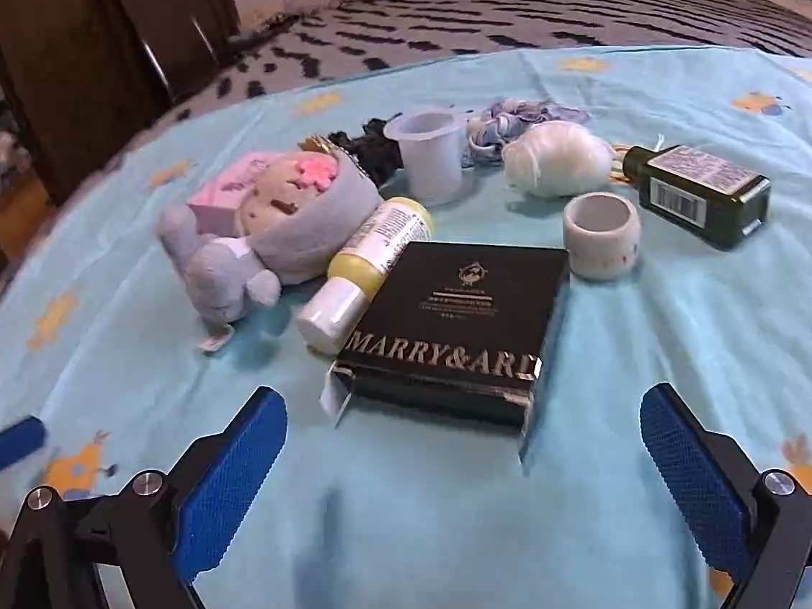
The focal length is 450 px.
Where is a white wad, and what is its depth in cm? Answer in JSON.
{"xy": [558, 158], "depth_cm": 20.9}
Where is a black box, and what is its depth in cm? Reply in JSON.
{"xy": [461, 313], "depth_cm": 15.5}
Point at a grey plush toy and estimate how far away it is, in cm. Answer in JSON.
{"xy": [287, 227], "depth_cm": 19.2}
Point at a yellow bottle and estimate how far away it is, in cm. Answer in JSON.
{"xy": [375, 257], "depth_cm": 18.5}
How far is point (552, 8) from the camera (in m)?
0.712
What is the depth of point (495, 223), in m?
0.226
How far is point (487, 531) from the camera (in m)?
0.113
